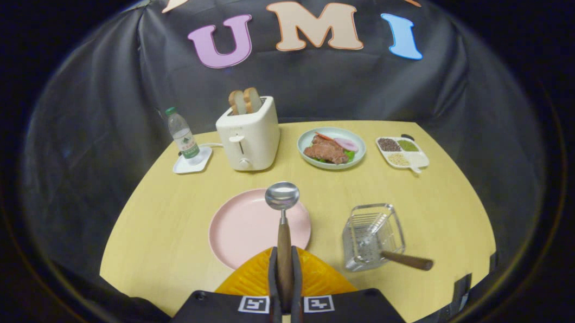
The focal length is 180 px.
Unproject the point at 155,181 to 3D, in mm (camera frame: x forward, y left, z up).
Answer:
(503, 468, -66)

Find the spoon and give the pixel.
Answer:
(283, 215)

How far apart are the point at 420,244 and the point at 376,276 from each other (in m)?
0.127

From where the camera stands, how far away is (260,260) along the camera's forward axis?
0.108 meters

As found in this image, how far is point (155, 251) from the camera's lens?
0.279 metres

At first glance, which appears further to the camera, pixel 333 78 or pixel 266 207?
pixel 333 78

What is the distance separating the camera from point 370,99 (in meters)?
0.686

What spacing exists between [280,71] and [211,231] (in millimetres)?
697

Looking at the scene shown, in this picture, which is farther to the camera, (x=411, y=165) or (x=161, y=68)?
(x=161, y=68)

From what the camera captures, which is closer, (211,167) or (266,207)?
(266,207)

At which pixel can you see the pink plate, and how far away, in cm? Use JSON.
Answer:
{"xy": [244, 229], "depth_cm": 33.2}

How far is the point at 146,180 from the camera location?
516mm

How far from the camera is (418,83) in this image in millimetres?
569

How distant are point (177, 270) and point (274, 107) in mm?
561

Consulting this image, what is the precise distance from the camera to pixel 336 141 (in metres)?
0.526

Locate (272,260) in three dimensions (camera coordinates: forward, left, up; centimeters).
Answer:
(10.6, 1.1, -7.9)

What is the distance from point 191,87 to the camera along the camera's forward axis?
2.279 feet

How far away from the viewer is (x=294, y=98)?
2.397ft

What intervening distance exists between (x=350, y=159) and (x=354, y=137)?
0.428 feet
